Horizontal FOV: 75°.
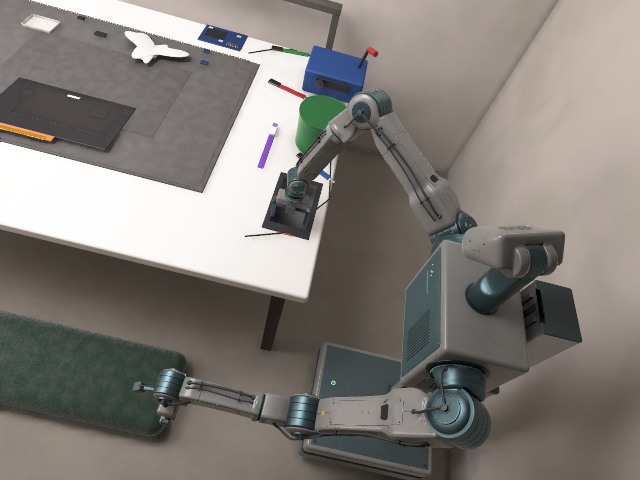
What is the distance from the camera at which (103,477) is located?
1.638 metres

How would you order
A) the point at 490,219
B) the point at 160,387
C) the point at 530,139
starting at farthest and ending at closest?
1. the point at 490,219
2. the point at 530,139
3. the point at 160,387

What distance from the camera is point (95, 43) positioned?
74.68 inches

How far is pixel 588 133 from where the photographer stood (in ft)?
4.979

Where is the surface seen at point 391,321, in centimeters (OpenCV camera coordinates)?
(38.8, 44.2, 225.4)

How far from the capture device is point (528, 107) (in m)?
2.025

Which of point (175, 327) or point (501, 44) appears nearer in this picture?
point (175, 327)

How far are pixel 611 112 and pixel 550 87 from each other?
50.9cm

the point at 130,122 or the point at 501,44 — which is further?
the point at 501,44

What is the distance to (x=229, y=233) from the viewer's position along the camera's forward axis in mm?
1484

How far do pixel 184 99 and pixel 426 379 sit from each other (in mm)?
1505

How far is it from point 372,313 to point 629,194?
1312mm

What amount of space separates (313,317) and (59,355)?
3.755ft

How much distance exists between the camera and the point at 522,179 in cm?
190.7

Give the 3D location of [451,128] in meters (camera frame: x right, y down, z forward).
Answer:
(0.848, -0.719, 2.678)

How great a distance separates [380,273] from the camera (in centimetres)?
241.1

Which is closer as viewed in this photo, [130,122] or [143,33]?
[130,122]

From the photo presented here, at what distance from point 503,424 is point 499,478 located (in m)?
0.187

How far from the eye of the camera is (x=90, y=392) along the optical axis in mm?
1668

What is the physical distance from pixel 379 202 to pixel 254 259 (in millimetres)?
1446

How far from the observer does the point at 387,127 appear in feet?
3.554

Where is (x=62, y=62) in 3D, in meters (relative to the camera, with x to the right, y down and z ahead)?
(-1.106, -0.763, 1.784)

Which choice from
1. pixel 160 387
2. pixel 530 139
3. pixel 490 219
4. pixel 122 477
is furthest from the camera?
pixel 490 219
